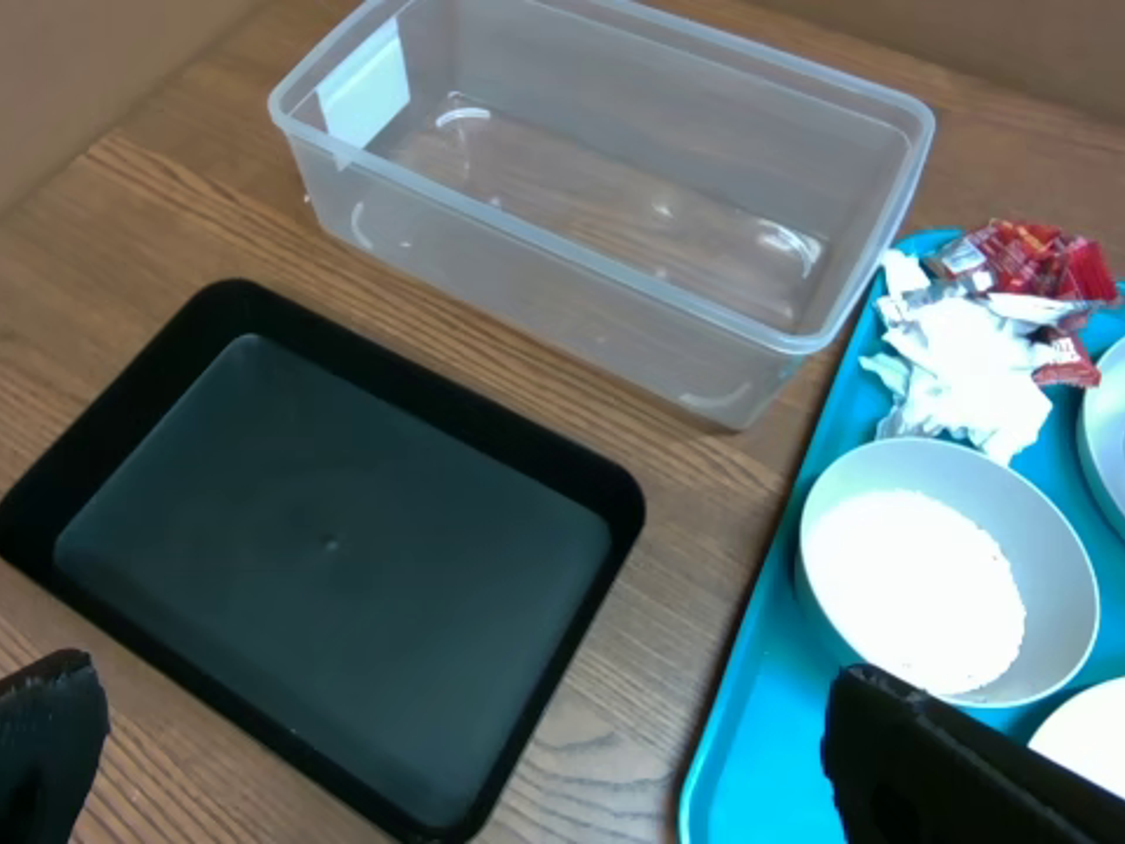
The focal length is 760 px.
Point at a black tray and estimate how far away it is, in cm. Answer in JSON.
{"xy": [341, 540], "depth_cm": 39.0}
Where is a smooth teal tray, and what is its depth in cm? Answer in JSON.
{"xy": [758, 798], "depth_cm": 32.5}
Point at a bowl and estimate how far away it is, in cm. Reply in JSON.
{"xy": [929, 467], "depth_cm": 36.0}
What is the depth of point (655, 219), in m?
0.490
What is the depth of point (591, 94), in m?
0.492
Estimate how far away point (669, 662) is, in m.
0.357
